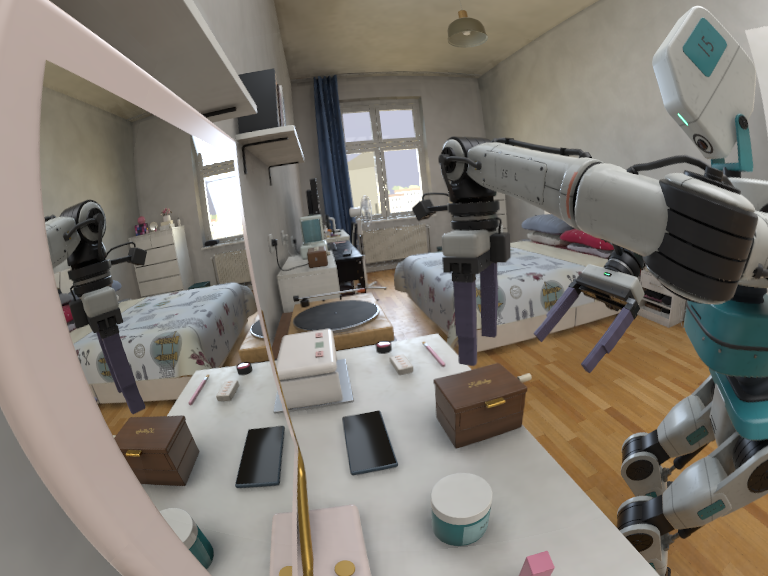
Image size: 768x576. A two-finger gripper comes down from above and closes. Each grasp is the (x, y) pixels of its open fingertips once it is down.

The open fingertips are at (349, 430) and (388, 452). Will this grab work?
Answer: No

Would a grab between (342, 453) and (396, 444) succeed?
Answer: Yes

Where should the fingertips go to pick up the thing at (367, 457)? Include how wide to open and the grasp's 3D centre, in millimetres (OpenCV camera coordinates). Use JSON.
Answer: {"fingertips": [[340, 446], [395, 435]], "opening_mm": 90, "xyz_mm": [-26, 248, 503]}

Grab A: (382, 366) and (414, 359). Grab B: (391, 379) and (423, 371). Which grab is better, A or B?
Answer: A

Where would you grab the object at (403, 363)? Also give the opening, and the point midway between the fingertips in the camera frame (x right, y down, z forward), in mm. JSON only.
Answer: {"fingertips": [[383, 370], [420, 364]], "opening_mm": 84, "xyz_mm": [40, 178, 730]}

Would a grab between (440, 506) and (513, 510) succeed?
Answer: No

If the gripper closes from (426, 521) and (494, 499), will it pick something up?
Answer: Yes

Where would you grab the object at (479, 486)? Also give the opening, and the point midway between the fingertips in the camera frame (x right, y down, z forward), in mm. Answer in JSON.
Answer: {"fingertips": [[422, 509], [499, 509]], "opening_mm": 89, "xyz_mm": [88, 253, 317]}

